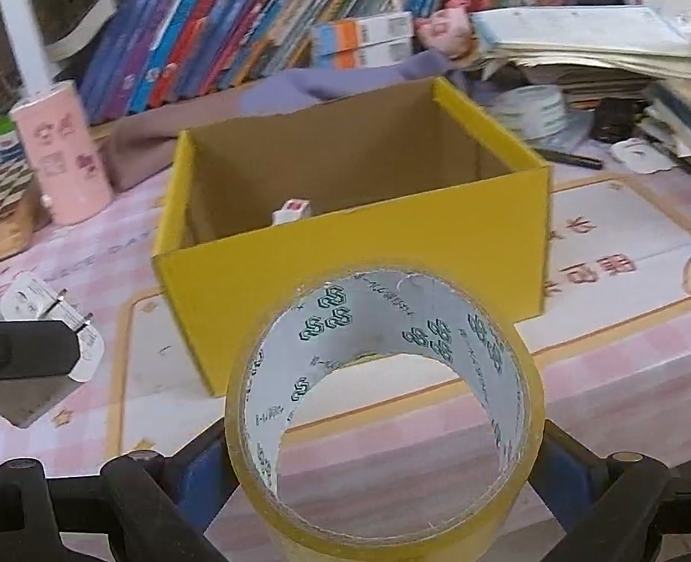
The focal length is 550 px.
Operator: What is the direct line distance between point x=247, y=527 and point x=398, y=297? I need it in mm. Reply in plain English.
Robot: Point x=247, y=527 and point x=398, y=297 sit about 235 mm from each other.
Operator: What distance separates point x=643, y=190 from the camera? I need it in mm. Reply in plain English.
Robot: Point x=643, y=190 is at a depth of 512 mm.
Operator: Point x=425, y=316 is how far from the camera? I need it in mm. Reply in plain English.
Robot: The z-distance from the camera to point x=425, y=316 is 144 mm.
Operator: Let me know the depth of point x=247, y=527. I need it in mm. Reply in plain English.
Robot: The picture puts point x=247, y=527 at a depth of 313 mm.
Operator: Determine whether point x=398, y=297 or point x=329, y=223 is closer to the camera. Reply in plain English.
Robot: When point x=398, y=297 and point x=329, y=223 are compared by distance to the camera, the closer is point x=398, y=297.
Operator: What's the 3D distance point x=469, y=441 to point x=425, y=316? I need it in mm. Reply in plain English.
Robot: The real-world distance between point x=469, y=441 and point x=425, y=316 is approximately 214 mm.
